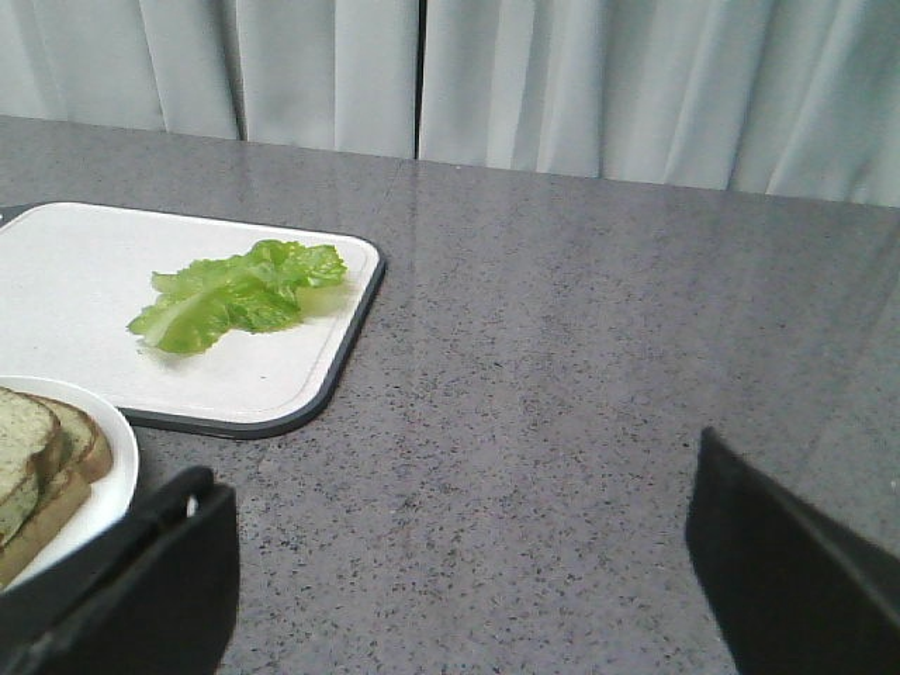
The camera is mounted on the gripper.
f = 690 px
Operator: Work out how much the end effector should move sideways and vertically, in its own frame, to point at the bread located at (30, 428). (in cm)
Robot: Left: 20.1 centimeters, down: 9.2 centimeters.
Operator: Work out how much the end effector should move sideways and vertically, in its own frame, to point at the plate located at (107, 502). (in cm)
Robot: Left: 16.6 centimeters, down: 12.7 centimeters.
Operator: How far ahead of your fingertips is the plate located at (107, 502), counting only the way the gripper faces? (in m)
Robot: ~0.182 meters.
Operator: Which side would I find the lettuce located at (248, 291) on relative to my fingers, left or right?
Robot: Left.
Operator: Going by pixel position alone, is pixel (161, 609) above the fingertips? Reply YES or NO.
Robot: NO.
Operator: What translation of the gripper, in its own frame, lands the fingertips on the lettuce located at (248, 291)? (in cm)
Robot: Left: 14.2 centimeters, down: 7.8 centimeters, forward: 35.7 centimeters.
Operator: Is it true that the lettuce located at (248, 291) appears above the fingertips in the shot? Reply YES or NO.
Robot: YES.
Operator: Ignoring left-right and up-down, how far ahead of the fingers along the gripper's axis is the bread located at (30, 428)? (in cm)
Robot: ~19.2 centimeters.
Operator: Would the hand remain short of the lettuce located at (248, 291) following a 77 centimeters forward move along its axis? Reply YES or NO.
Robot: NO.
